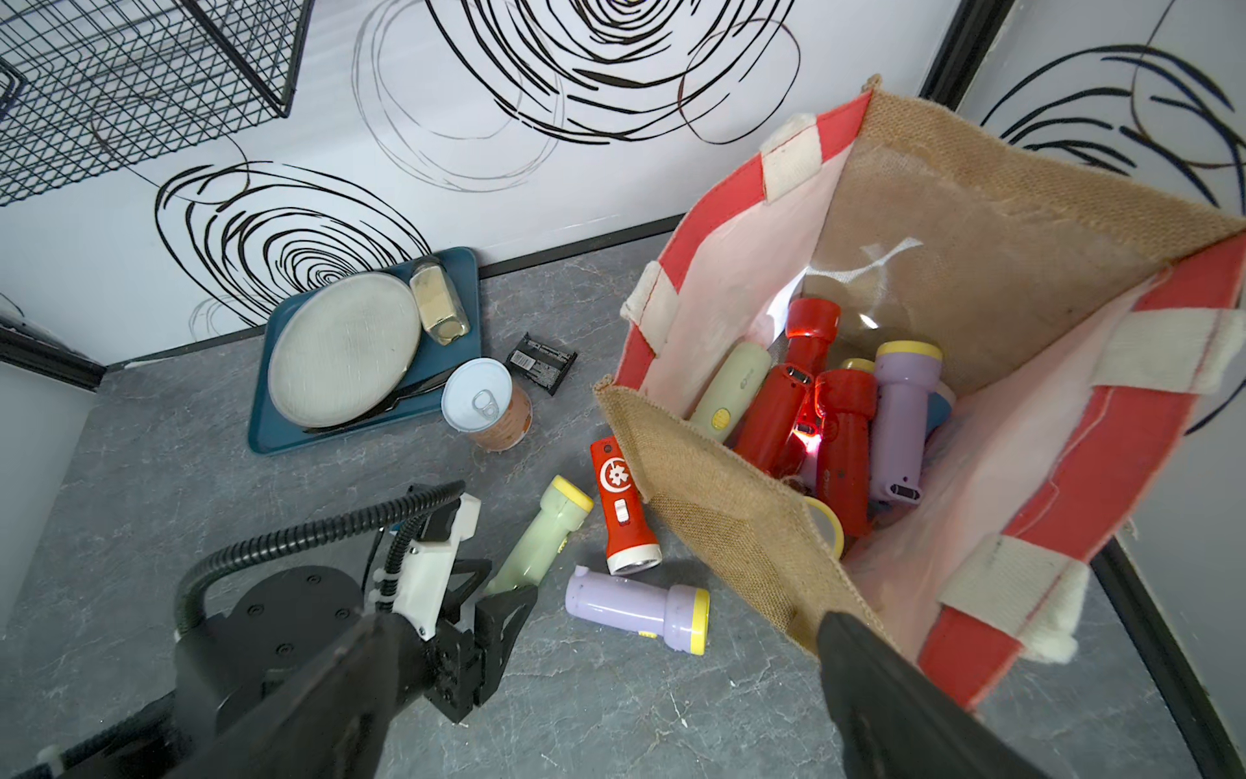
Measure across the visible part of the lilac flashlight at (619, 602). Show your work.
True size: about 11.8 cm
Opposite edges: (567, 590), (707, 623)
Apparent size = sqrt((707 - 567)^2 + (623 - 590)^2) = 144 px
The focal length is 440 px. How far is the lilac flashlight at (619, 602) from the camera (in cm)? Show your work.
Depth = focal length * true size / apparent size = 440 * 11.8 / 144 = 36.1 cm
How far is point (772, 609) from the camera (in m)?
0.362
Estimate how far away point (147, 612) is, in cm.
48.1
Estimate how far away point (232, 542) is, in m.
0.495
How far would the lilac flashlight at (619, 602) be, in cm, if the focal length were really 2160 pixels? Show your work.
Depth = focal length * true size / apparent size = 2160 * 11.8 / 144 = 177.0 cm
